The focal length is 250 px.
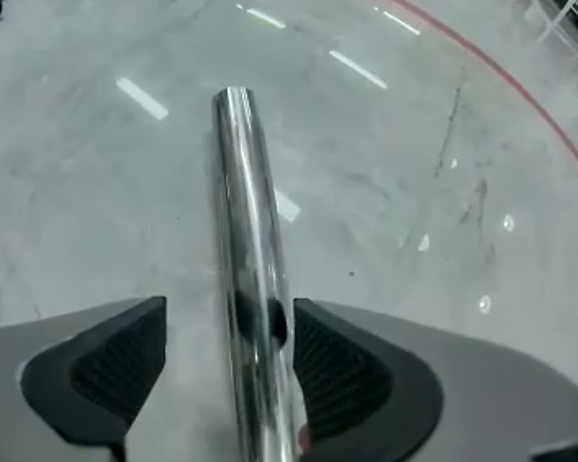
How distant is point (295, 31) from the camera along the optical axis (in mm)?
215

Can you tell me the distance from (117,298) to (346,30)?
1.122 feet

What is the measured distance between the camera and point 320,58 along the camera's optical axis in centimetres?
21.1

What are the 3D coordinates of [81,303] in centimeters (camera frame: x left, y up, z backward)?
(12.7, -5.3, -12.3)

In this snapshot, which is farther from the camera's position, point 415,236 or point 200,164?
point 415,236

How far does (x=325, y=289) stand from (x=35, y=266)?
198 mm

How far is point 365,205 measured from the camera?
0.183 metres

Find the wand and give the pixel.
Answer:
(246, 240)

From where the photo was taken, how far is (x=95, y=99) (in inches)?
5.91

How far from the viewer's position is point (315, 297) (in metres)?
0.160

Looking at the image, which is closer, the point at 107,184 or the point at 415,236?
the point at 107,184

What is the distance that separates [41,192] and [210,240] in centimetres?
13.9

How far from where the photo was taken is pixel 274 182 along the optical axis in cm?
17.1

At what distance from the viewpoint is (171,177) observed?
154 millimetres

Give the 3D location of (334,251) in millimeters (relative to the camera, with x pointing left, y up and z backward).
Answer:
(-30, -14, -170)

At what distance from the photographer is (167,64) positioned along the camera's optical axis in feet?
0.568

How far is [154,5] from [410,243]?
14.36 inches
